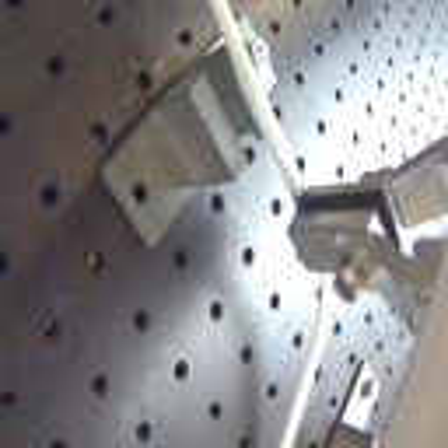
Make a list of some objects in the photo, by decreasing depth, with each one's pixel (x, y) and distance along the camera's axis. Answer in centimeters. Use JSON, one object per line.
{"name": "gray metal bracket", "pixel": [351, 425], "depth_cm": 20.7}
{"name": "gray metal bracket", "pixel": [187, 141], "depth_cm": 13.1}

